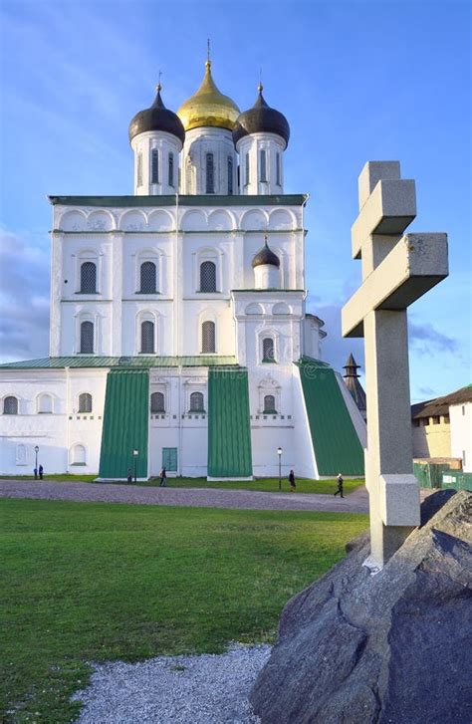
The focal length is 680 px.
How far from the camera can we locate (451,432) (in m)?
32.0

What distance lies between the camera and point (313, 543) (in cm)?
1111

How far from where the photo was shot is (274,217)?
35250 mm

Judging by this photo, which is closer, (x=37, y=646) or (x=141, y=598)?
(x=37, y=646)

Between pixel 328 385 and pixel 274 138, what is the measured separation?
14.7m

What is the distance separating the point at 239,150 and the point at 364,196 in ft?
109

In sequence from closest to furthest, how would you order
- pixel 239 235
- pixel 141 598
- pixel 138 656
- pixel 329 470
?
pixel 138 656 < pixel 141 598 < pixel 329 470 < pixel 239 235

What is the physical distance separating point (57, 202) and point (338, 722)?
34.0 meters

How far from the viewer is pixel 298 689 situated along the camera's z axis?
4148 millimetres

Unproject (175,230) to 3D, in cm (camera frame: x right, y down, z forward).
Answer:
(-306, -667, 3459)

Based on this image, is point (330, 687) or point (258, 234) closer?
point (330, 687)

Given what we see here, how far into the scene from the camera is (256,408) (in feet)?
102

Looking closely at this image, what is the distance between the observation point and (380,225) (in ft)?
17.7

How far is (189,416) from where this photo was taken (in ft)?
102

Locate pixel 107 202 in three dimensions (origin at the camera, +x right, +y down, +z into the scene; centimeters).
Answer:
(-659, -814, 3481)

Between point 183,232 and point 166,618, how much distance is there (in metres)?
29.3

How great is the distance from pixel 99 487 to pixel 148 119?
20773 mm

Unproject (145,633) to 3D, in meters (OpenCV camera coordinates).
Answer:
(-0.84, 2.52, 6.32)

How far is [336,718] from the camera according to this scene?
12.1 ft

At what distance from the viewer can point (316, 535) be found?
39.7ft

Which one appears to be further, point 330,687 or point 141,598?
point 141,598

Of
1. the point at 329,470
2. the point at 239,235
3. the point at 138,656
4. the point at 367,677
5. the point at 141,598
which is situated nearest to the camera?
the point at 367,677

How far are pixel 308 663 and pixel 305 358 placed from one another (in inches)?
1139
